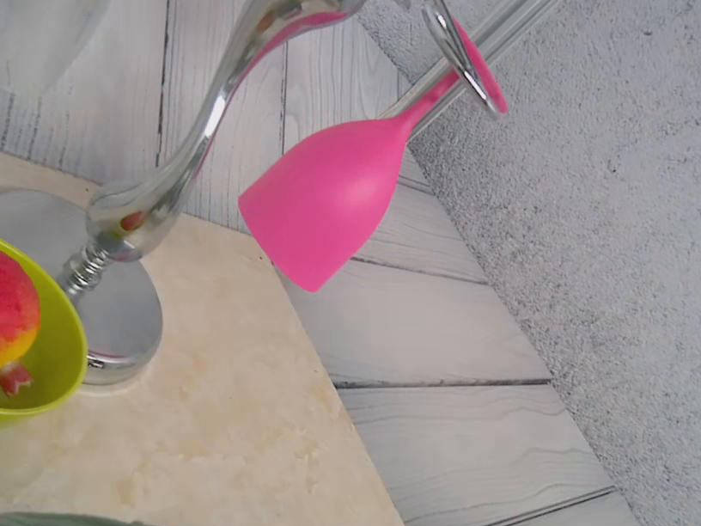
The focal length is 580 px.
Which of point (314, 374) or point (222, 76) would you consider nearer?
point (222, 76)

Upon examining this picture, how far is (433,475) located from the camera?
66.4cm

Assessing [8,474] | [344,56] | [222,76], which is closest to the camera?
[8,474]

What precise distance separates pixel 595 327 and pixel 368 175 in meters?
0.371

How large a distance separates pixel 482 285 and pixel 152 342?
396 mm

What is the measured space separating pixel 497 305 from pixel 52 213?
0.467m

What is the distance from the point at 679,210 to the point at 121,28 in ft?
1.775

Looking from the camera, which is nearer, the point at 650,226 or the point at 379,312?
the point at 650,226

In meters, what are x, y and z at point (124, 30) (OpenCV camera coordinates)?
(-0.176, -0.162, 0.473)

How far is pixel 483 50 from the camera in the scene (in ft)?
2.340

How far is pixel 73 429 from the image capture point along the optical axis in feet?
1.121

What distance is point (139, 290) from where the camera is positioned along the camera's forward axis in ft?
1.467

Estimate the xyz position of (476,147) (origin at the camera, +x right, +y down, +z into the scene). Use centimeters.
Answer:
(14.3, -11.7, 72.0)

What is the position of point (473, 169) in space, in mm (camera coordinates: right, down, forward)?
(141, -93, 717)

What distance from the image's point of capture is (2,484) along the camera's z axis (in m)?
0.282

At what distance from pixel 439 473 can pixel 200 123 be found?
476mm

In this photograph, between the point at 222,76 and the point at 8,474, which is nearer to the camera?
the point at 8,474

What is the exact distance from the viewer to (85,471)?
0.329m

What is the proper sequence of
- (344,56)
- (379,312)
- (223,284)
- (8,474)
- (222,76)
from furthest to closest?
(379,312) > (344,56) > (223,284) > (222,76) > (8,474)

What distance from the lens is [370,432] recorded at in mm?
698

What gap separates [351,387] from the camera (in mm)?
717

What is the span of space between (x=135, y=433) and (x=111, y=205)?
14.4 centimetres

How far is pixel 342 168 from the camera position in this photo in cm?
38.7
